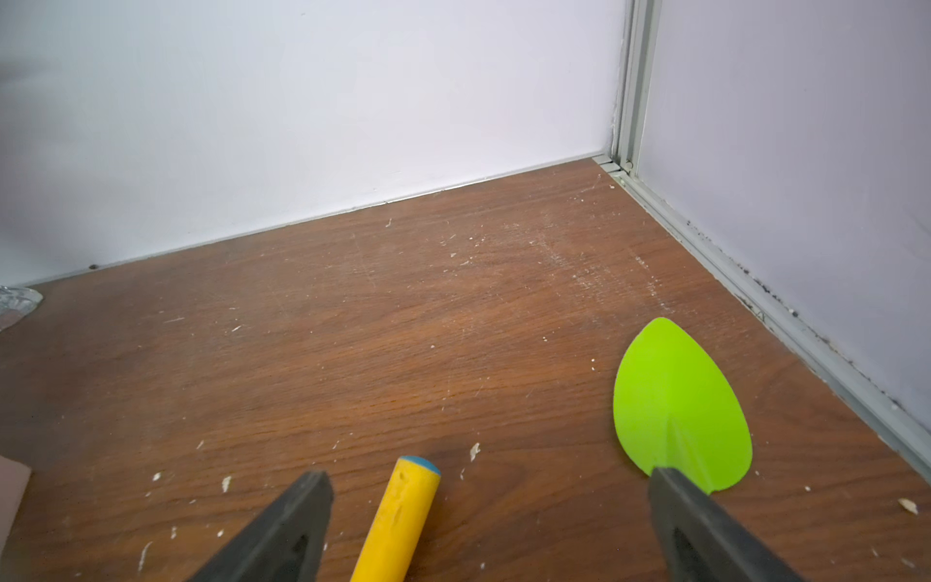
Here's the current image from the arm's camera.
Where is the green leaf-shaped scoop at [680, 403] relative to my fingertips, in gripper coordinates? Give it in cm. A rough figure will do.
14 to the right, 8 down and 11 forward
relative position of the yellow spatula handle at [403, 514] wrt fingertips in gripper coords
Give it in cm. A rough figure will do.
4 to the left, 9 down and 5 forward
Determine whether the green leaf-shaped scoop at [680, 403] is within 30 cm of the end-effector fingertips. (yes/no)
yes
